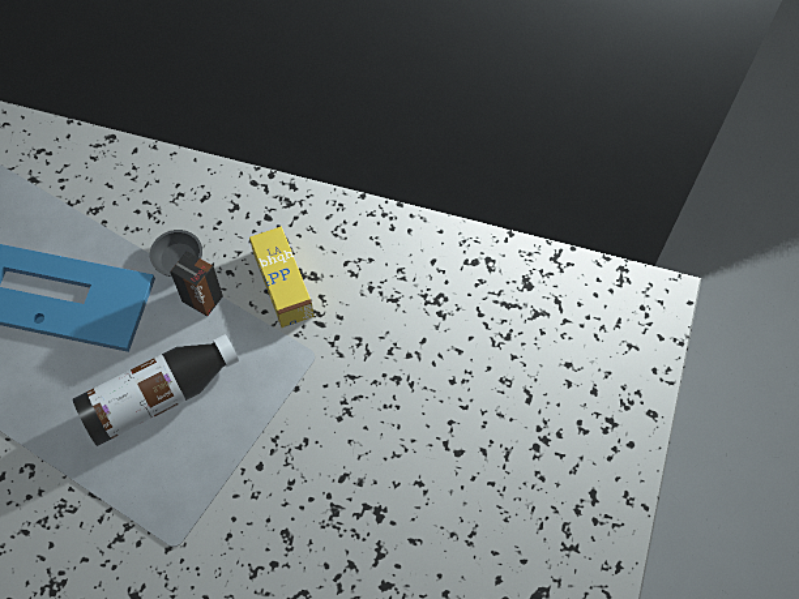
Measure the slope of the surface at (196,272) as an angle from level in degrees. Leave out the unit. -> 1
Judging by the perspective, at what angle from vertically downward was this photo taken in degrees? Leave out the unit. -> 27
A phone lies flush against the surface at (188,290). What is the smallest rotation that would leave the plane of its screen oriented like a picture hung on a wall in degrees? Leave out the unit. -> 1
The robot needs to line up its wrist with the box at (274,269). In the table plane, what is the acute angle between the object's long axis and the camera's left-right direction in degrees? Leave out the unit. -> 69
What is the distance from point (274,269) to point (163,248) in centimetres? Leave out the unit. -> 13.0
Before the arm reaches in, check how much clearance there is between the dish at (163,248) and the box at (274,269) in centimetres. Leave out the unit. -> 5.0
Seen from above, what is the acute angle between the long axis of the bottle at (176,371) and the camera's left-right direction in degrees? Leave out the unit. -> 30
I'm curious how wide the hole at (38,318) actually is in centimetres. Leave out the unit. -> 1.2
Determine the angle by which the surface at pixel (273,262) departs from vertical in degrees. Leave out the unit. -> 90
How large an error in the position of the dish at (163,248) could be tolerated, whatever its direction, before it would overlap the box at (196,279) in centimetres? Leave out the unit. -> 0.6
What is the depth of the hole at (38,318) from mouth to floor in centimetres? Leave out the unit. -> 0.7
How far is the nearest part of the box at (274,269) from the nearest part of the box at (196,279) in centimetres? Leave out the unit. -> 4.5
